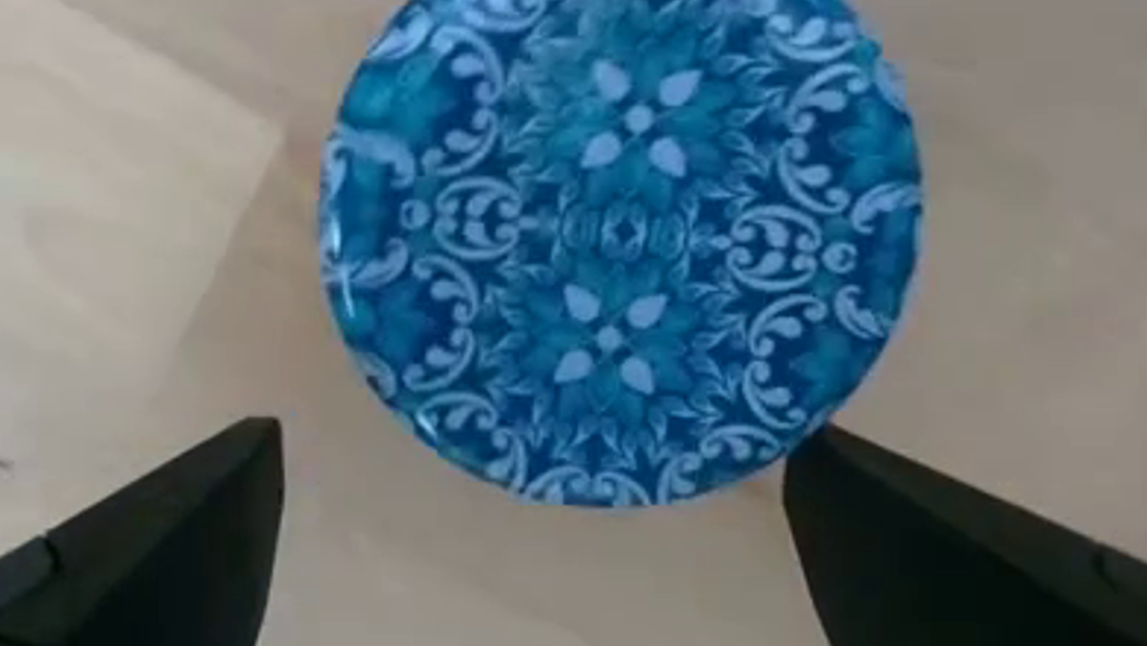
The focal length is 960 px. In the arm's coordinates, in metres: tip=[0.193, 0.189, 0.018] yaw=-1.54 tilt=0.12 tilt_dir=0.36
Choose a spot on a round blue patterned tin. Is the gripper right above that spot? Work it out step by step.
Round blue patterned tin: pixel (620, 204)
Where the gripper would land: (536, 381)
Offset right in the image ~ 0.004 m
Offset up in the image ~ 0.033 m
Image right, in the arm's axes = (cos(yaw), sin(yaw)) = (cos(-1.54), sin(-1.54)) = (0.031, -1.000)
Image up, in the arm's axes = (-sin(yaw), cos(yaw)) = (1.000, 0.031)
Move = offset right * image right + offset up * image up = 0.004 * (0.031, -1.000) + 0.033 * (1.000, 0.031) = (0.033, -0.003) m
Goal = tip + move = (0.193, 0.189) + (0.033, -0.003) = (0.226, 0.186) m
Distance to move = sqrt(0.033**2 + (-0.003)**2) = 0.033 m
Lined up (within 0.02 m)? 0.033 >= 0.02, so no
